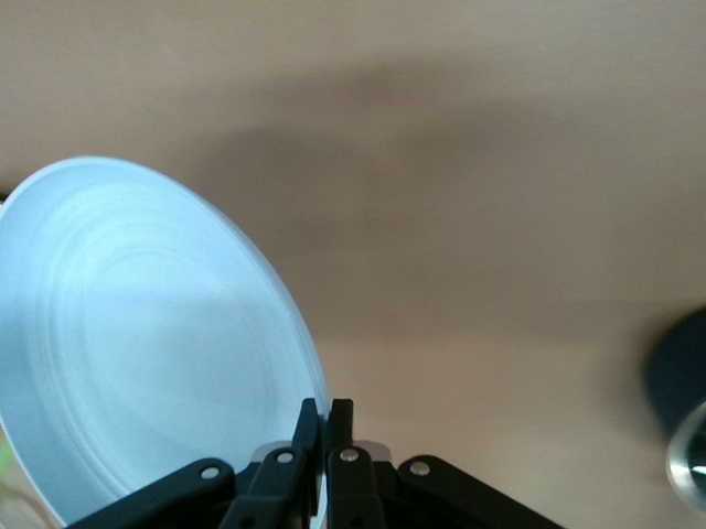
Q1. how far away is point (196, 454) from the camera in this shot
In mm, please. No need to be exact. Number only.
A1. 206

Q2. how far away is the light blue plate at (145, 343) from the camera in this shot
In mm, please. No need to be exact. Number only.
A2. 200

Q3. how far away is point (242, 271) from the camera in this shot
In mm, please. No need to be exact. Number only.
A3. 165

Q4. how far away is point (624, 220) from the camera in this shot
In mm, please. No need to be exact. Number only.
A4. 328

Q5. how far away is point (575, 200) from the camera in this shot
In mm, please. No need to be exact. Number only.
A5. 330

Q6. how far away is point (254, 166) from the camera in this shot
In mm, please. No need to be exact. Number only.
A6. 387

